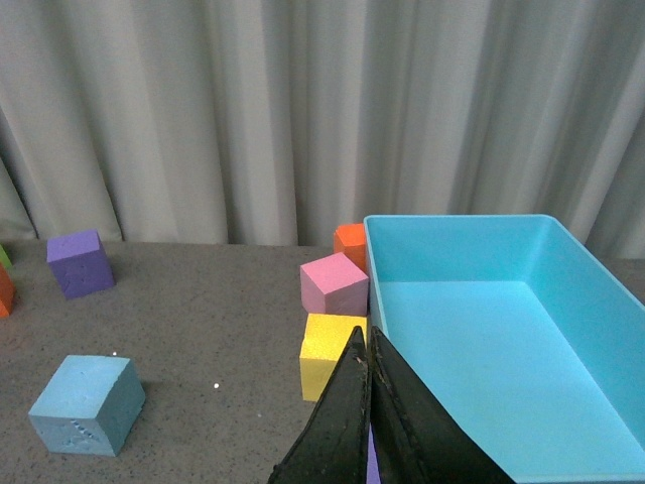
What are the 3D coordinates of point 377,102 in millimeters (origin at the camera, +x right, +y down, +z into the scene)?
(74, -197, 545)

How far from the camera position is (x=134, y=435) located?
1.197 ft

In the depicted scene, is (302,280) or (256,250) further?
(256,250)

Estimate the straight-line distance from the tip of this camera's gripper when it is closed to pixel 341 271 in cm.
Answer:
36.9

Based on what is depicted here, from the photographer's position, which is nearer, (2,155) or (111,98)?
(111,98)

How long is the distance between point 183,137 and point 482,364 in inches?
18.29

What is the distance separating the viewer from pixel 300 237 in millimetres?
671

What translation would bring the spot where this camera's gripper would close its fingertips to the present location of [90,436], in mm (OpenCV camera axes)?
(-201, 135, 230)

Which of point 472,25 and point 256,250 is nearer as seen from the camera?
point 472,25

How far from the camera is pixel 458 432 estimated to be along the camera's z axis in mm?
66

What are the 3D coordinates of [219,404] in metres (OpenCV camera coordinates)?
(-0.102, 0.155, 0.392)

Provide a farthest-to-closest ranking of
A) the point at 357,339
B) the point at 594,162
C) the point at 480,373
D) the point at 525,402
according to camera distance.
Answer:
the point at 594,162
the point at 480,373
the point at 525,402
the point at 357,339

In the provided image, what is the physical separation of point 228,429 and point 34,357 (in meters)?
0.25

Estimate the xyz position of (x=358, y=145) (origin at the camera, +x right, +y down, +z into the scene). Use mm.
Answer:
(49, -141, 557)

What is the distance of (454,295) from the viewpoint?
20.80 inches

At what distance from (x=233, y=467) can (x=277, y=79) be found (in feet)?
1.42

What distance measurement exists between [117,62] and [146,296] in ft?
0.99

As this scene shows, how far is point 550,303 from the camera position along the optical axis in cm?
49.3

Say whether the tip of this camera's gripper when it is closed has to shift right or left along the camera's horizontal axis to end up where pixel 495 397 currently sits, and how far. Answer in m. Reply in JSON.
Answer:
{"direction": "right", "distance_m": 0.164}

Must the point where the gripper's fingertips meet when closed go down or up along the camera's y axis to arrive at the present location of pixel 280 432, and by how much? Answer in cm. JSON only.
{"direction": "down", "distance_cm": 14.8}

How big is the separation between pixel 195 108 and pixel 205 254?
215mm

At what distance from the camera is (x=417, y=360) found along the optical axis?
1.432 ft

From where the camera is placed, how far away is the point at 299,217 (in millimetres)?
649

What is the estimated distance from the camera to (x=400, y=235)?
519mm

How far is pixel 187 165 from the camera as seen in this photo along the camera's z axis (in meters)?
0.56

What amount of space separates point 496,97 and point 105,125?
551mm

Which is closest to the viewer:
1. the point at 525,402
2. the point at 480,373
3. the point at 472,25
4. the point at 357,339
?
the point at 357,339
